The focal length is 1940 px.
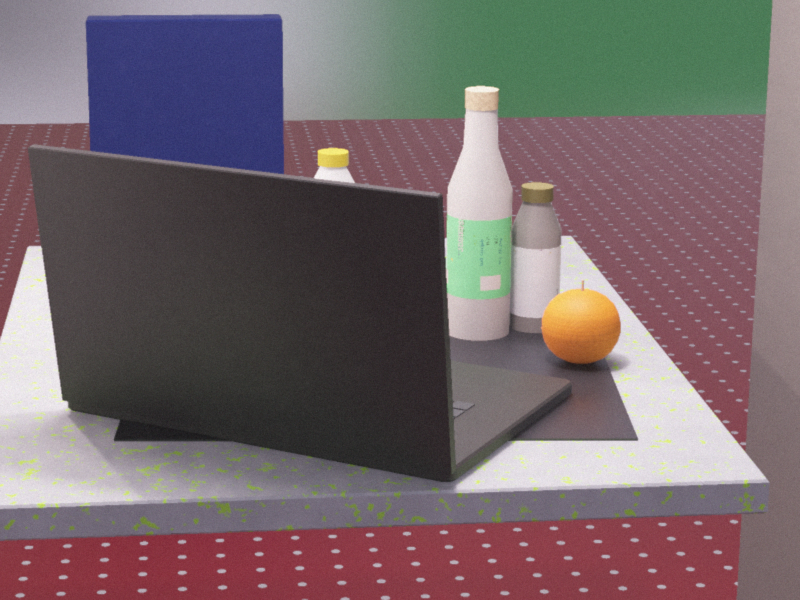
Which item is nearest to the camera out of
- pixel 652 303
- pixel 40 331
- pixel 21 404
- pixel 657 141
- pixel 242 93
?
pixel 21 404

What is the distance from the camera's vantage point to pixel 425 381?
1429 mm

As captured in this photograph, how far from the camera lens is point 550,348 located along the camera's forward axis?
1.734m

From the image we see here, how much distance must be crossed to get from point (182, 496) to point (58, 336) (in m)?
0.223

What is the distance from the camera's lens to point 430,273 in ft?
4.565

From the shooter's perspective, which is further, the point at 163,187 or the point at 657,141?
the point at 657,141

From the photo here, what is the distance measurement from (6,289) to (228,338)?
115.65 inches

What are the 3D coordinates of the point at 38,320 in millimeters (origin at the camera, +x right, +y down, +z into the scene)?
(-348, 20, 1866)

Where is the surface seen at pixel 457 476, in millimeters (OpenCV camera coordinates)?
(43, 133, 1461)

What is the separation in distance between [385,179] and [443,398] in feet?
13.337

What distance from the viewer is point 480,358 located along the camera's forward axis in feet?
5.754

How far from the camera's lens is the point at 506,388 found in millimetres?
1635

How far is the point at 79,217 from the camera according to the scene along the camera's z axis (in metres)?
1.524

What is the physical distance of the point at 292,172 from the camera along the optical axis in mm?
5551

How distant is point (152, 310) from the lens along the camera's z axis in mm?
1525

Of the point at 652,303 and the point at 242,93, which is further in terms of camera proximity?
the point at 652,303

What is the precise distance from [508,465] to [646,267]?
122.62 inches
